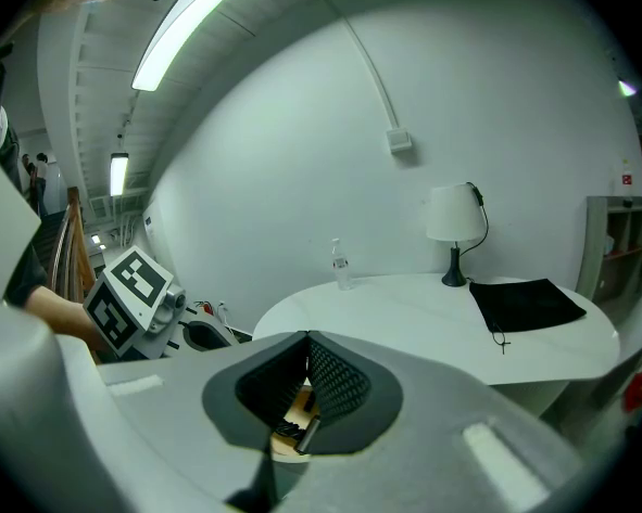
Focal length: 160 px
Query: What's the length of the vector from the surface at (x=392, y=145) to the surface at (x=419, y=246)?
Result: Looks like 0.41 m.
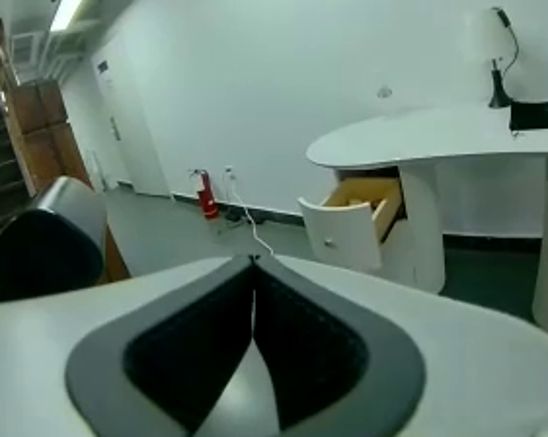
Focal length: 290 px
Query: What's the length of the vector from the surface at (x=410, y=153) to the surface at (x=215, y=199)?
Result: Looks like 2.14 m.
